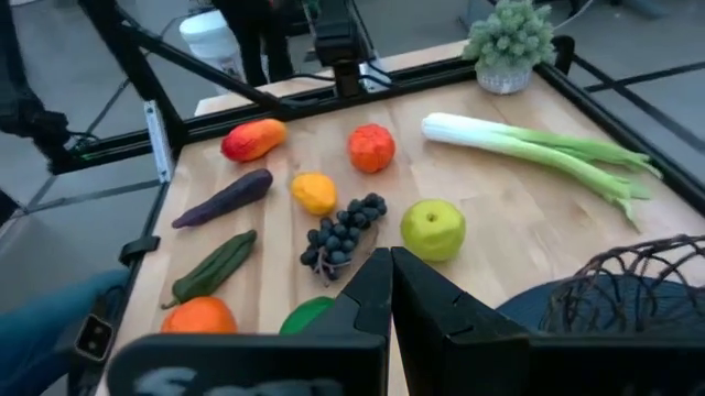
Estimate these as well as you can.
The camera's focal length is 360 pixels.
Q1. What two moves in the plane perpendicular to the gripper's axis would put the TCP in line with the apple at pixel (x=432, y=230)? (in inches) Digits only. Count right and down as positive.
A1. (3.0, 4.5)

